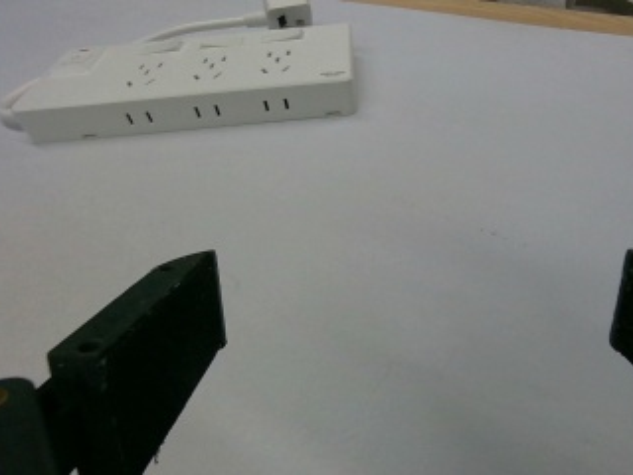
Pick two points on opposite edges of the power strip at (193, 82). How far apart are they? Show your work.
Actual size ≈ 21.3 cm
Endpoints: (17, 99), (350, 68)
Size in pixels = √((350 - 17)² + (99 - 68)²) = 334 px
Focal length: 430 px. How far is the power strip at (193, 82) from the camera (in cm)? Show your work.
Distance = focal length × actual size / size in pixels = 430 × 21.3 / 334 = 27.4 cm
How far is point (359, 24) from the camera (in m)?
0.37
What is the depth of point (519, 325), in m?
0.17
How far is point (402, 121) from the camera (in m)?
0.27
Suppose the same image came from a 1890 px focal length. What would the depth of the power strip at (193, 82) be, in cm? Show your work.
Distance = focal length × actual size / size in pixels = 1890 × 21.3 / 334 = 120.5 cm
